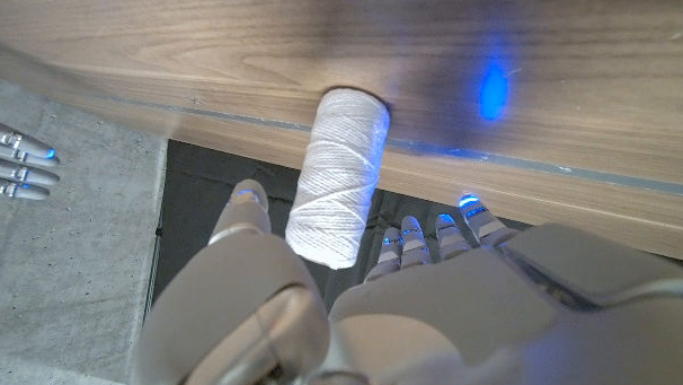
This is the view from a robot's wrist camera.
Prompt: how far apart the spool at (x=336, y=175) and the surface at (x=162, y=233)
Report lengths in cm. Round it. Say it as you would aloud.
Response: ninety-nine centimetres

Prompt: Which one is farther, camera-wise: the surface at (x=378, y=134) or the surface at (x=171, y=256)?
Response: the surface at (x=171, y=256)

Prompt: What's the depth to the spool at (x=336, y=175) in cm? Round it. Say it as you would aloud.
Response: fourteen centimetres

